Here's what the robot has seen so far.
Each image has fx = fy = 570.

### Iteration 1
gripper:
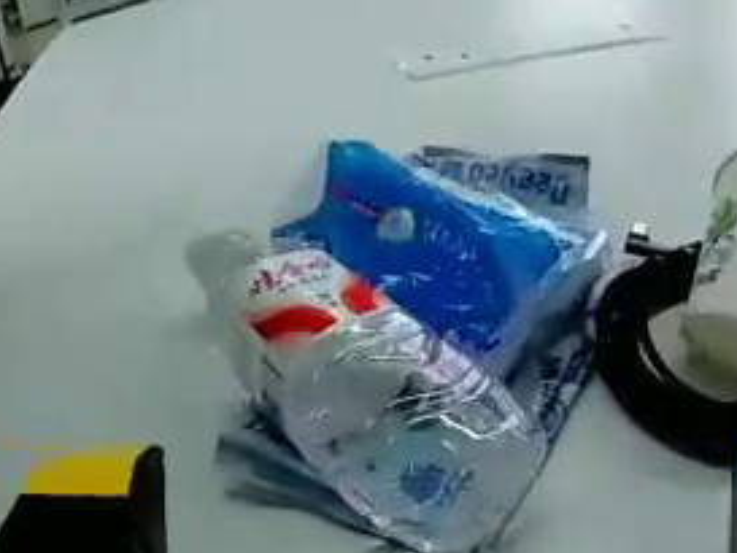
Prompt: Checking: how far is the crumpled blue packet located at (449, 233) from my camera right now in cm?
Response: approximately 23.4 cm


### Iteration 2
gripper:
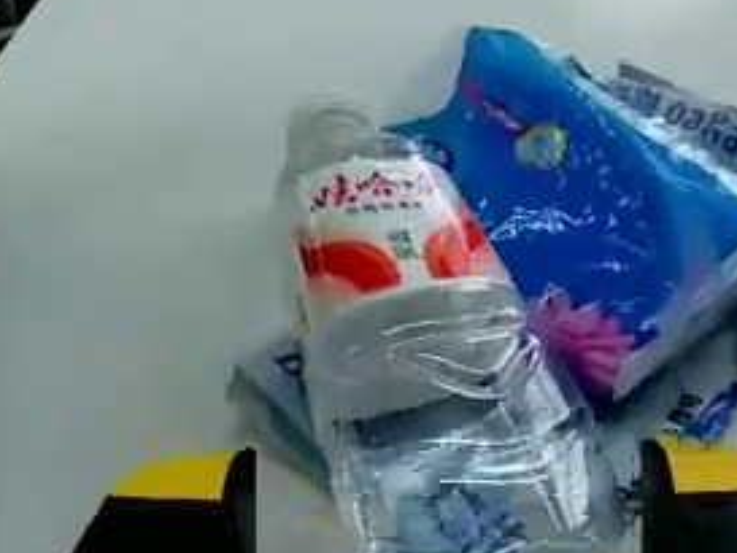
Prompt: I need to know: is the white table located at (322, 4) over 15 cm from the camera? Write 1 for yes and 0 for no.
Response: 1

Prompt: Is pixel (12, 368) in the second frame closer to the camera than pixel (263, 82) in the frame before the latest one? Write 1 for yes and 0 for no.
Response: 1

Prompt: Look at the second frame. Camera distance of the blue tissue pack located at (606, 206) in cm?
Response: approximately 15.8 cm


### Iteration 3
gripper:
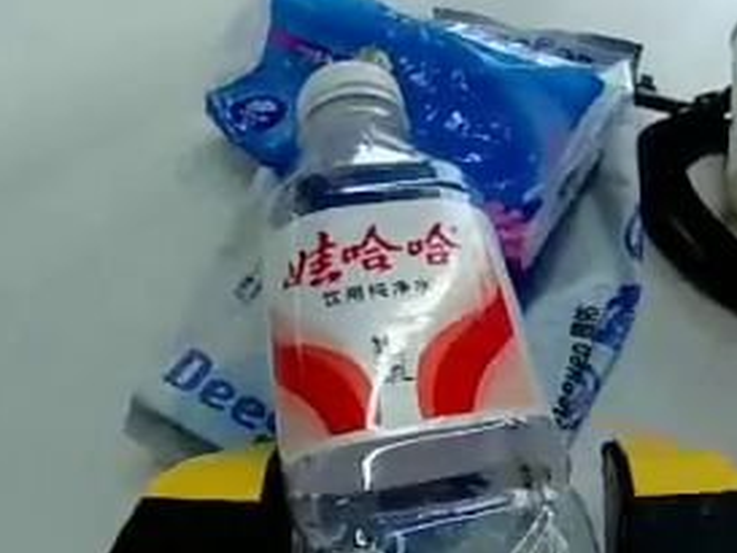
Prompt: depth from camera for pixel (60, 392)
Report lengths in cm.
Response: approximately 16.3 cm

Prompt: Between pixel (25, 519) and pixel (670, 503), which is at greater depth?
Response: pixel (25, 519)

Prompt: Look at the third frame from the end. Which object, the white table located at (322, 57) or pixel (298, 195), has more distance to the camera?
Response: the white table located at (322, 57)


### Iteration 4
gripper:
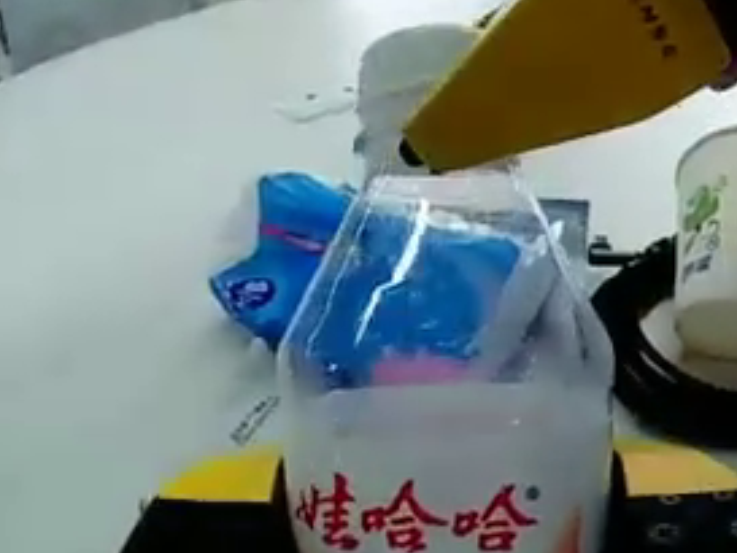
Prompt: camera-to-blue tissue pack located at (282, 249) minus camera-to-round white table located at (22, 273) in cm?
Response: approximately -6.2 cm

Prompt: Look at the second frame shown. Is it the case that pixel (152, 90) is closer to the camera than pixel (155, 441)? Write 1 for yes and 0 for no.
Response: 0

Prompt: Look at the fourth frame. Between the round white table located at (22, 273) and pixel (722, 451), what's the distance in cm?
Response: approximately 38.6 cm


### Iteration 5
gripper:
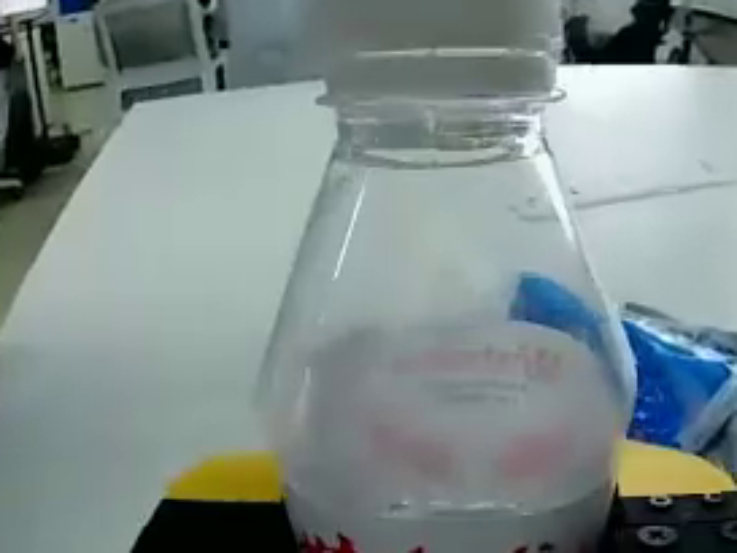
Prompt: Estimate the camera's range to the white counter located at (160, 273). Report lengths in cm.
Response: approximately 42.9 cm

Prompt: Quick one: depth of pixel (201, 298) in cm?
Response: approximately 39.9 cm

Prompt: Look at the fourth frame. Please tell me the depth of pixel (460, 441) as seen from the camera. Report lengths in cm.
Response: approximately 7.6 cm

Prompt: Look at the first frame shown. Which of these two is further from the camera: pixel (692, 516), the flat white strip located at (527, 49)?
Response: the flat white strip located at (527, 49)

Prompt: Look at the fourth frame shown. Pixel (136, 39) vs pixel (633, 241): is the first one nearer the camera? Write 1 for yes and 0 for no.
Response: 0

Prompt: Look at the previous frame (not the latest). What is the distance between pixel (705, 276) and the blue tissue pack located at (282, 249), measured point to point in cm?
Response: approximately 18.0 cm

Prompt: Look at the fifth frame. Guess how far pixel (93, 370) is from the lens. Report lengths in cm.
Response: approximately 32.9 cm

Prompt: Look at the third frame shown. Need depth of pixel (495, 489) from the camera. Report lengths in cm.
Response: approximately 9.2 cm

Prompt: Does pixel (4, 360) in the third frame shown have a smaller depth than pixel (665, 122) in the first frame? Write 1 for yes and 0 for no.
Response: 1

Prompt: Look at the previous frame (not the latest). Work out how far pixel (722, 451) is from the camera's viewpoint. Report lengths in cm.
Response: approximately 17.5 cm

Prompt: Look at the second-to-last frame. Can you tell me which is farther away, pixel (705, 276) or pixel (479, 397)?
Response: pixel (705, 276)

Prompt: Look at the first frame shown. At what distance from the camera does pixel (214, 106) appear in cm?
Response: approximately 47.0 cm

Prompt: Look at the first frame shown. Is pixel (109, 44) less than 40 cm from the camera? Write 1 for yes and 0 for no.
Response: 0

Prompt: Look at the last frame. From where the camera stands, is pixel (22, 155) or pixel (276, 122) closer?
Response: pixel (276, 122)

